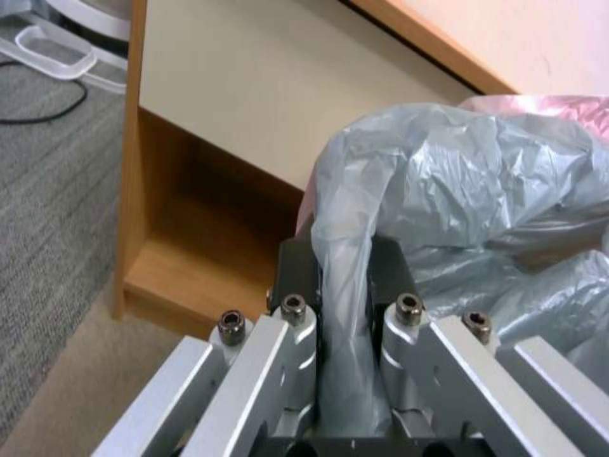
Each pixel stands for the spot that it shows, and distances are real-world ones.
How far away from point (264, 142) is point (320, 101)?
0.224ft

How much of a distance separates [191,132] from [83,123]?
20.70 inches

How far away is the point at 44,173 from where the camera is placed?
1.848 feet

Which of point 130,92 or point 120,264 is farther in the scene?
point 120,264

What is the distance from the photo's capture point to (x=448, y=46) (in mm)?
261

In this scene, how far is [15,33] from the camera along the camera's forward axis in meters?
0.74

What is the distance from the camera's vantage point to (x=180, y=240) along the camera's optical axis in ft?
1.69

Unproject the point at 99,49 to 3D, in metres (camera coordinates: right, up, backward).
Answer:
(-0.573, 0.375, -0.858)

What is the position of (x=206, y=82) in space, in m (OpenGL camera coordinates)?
(-0.096, 0.107, -0.302)

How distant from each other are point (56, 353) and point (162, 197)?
21.3cm

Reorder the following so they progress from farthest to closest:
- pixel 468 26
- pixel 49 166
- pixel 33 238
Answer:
pixel 49 166
pixel 33 238
pixel 468 26

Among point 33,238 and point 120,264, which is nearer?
point 120,264

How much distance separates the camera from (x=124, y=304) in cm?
45.6

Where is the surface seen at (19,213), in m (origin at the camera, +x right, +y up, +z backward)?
(-0.462, 0.017, -0.498)

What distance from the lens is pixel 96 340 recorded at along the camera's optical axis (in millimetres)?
434

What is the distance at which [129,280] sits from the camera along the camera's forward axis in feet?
1.42

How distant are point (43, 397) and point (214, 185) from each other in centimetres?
36.5

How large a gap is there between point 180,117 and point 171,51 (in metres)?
0.05

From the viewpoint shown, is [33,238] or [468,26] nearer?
[468,26]

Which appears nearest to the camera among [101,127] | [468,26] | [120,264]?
[468,26]

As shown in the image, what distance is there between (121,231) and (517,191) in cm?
41.5

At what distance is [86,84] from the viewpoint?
769mm

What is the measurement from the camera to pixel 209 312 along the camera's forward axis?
45.9cm
